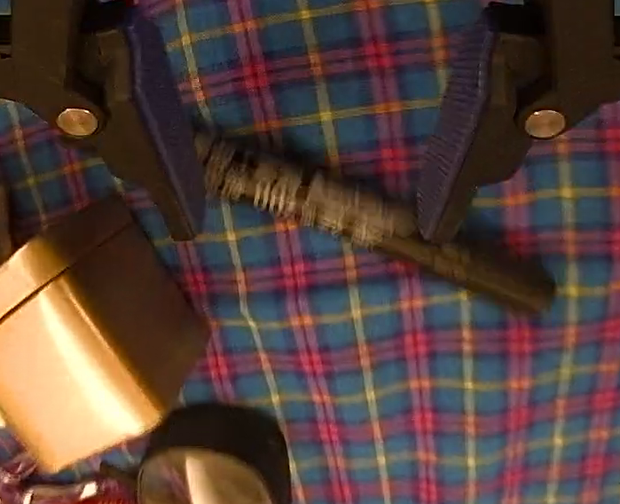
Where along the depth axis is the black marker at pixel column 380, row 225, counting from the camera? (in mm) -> 129 millimetres
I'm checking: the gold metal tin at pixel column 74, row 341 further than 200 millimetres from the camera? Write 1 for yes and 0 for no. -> 0
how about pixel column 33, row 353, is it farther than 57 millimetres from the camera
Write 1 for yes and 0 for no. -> 1
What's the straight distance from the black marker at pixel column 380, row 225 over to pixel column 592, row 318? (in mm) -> 68 millimetres
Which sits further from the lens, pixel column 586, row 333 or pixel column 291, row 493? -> pixel column 291, row 493
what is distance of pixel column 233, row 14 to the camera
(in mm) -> 128 millimetres
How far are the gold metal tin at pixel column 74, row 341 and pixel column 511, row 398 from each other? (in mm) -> 121 millimetres
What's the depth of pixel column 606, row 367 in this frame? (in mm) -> 144 millimetres
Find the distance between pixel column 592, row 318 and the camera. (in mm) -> 139 millimetres
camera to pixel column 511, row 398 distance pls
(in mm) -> 151 millimetres
